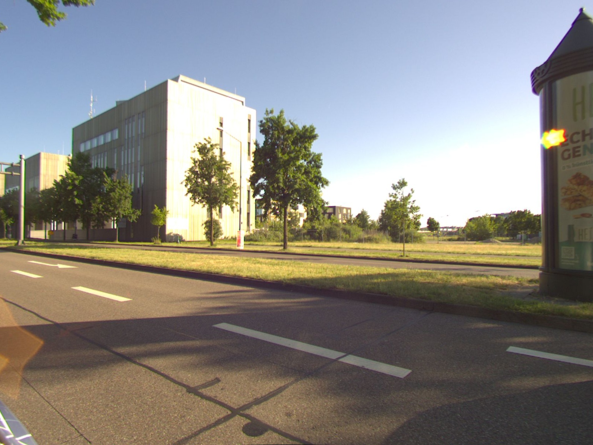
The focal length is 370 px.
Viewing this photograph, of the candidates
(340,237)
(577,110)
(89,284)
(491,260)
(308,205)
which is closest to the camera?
(577,110)

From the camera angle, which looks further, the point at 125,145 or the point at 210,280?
the point at 125,145

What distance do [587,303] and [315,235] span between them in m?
55.2

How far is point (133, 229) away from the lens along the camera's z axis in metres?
59.8

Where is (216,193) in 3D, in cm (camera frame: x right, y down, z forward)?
(-731, -264, 3365)

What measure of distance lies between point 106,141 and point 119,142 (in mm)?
6469

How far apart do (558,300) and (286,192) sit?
79.0ft

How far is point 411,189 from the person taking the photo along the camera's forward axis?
2282 centimetres

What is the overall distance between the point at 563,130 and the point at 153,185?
185ft

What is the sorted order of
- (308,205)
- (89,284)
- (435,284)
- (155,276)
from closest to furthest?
(435,284)
(89,284)
(155,276)
(308,205)

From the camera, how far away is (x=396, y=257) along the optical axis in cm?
2535

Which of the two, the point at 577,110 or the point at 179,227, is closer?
the point at 577,110

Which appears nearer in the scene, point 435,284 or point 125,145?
point 435,284

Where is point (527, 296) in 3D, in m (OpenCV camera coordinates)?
(4.34, 1.35, 7.06)

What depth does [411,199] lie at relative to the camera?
22635mm

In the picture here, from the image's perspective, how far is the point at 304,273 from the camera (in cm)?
1058

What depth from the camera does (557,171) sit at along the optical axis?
6.97 m

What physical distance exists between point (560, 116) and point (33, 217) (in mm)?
89747

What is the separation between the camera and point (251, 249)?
3525cm

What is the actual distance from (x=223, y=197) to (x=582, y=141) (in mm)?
28864

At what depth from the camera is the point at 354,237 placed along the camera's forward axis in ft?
209

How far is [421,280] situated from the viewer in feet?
28.9

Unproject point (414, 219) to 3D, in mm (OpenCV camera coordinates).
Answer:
(7188, -169, 22813)
